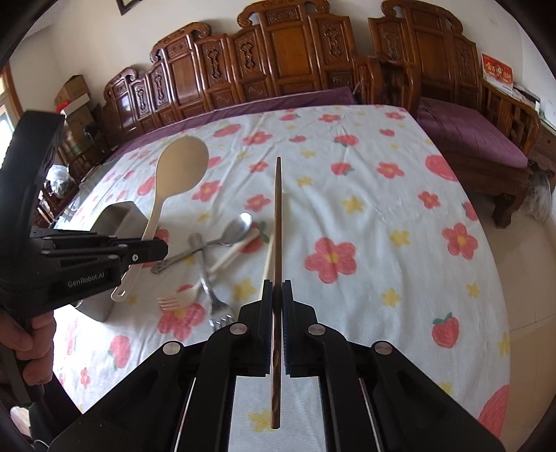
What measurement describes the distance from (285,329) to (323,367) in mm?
24

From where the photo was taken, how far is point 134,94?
44.95 inches

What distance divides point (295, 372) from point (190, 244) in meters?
0.253

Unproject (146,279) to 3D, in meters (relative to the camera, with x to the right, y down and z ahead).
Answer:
(-0.186, 0.063, 0.261)

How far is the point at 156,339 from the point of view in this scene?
20.1 centimetres

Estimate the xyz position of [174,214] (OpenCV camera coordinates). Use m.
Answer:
(-0.173, -0.034, 0.335)

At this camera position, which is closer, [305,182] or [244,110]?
[305,182]

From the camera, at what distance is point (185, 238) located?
0.292 m

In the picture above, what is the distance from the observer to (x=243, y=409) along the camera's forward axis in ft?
0.470

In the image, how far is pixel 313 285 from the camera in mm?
209

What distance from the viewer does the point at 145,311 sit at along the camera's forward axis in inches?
8.96

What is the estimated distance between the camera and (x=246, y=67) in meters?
0.945

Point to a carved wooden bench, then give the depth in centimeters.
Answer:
(295,58), 86.2 centimeters

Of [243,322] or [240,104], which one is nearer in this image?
[243,322]

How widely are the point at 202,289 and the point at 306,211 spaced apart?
16.0 cm

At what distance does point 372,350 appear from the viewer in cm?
6.5

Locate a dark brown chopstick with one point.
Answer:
(277, 222)

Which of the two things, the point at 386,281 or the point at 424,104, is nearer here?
the point at 386,281

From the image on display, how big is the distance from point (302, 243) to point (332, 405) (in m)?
0.203
